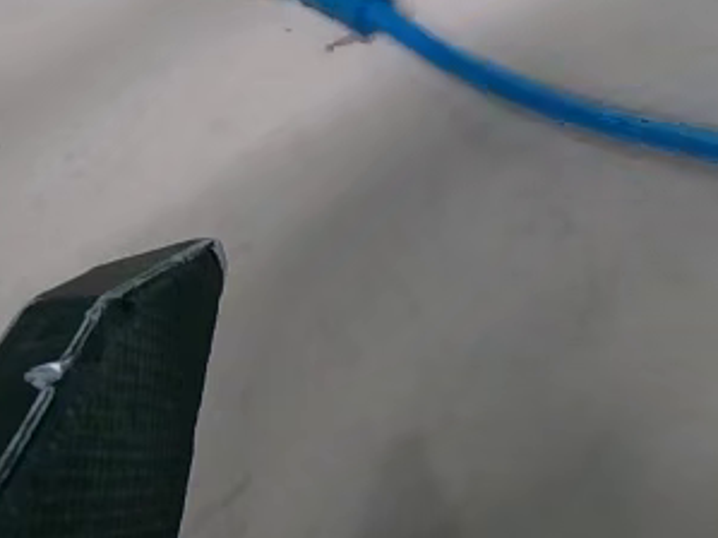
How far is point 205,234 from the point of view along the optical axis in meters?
0.156

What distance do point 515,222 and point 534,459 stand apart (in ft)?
0.124

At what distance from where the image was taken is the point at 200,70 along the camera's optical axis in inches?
7.17

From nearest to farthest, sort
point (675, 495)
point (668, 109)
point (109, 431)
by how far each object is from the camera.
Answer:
point (109, 431), point (675, 495), point (668, 109)

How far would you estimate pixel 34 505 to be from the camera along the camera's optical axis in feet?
0.222

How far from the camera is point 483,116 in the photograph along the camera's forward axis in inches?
6.20

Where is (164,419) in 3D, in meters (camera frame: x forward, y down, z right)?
(0.089, 0.013, -0.017)

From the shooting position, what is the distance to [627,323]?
12.7 centimetres

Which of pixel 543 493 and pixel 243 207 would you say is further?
pixel 243 207

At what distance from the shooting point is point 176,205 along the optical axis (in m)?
0.162

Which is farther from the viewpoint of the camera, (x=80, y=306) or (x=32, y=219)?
(x=32, y=219)

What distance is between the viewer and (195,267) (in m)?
0.097

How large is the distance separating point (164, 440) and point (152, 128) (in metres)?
0.097

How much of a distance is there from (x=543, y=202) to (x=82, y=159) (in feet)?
0.274

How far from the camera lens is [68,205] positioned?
0.551ft

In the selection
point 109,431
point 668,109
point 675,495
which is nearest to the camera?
point 109,431

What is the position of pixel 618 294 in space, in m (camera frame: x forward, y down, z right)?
(0.130, 0.004, 0.036)

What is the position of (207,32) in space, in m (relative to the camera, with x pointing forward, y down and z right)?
(0.188, -0.047, -0.030)

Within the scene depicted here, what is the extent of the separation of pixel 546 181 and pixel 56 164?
0.289 feet

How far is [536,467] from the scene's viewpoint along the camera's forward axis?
4.70 inches

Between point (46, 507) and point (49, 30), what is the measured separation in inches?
6.01

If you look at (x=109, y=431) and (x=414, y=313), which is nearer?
(x=109, y=431)

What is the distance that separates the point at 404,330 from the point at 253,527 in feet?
0.106
